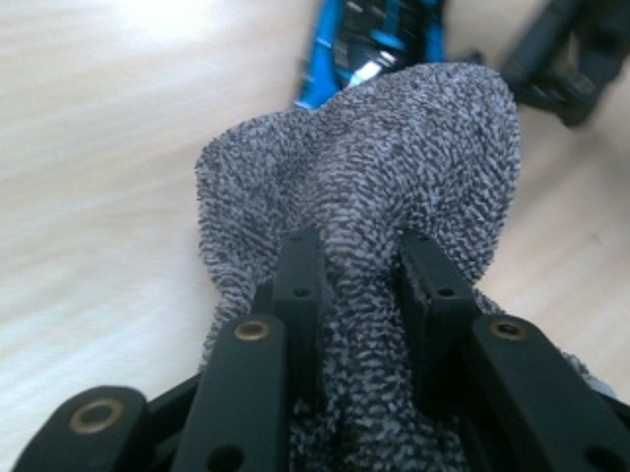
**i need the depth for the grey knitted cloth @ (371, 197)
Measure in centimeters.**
It's 9.0 cm away.

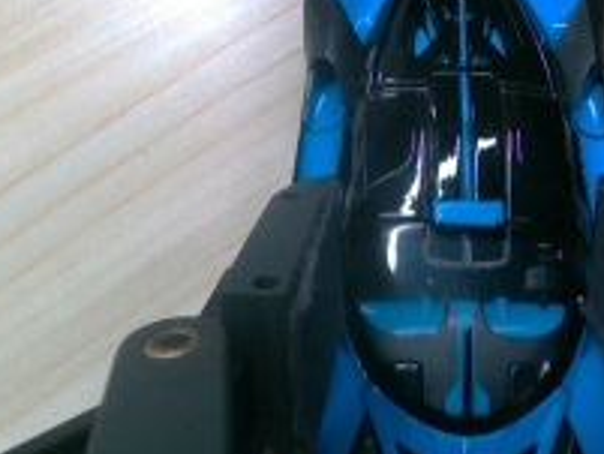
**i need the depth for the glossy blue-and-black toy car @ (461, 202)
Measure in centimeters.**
It's 9.3 cm away.

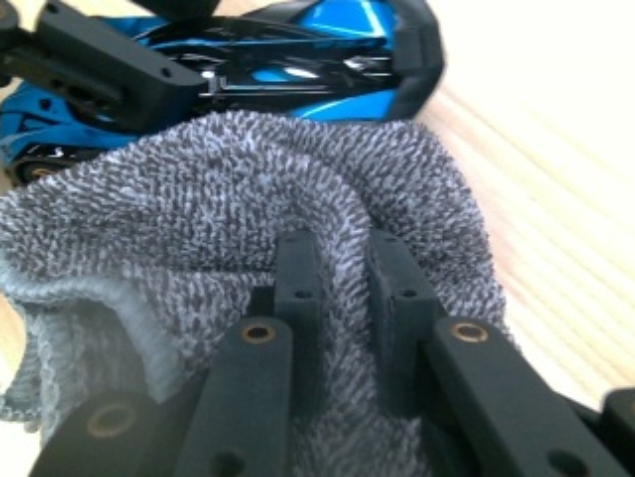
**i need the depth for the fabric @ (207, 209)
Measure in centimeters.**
It's 8.4 cm away.

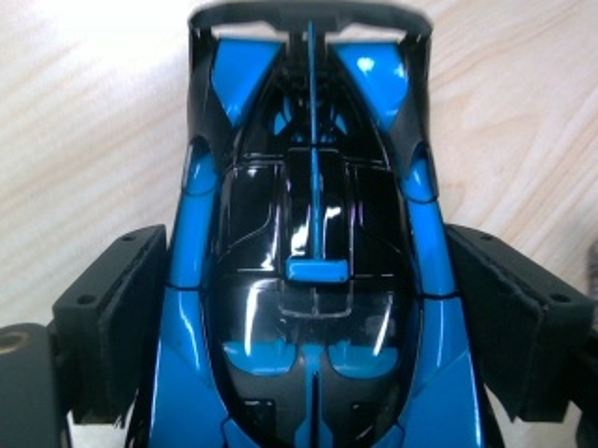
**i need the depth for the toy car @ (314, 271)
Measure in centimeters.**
It's 8.2 cm away.

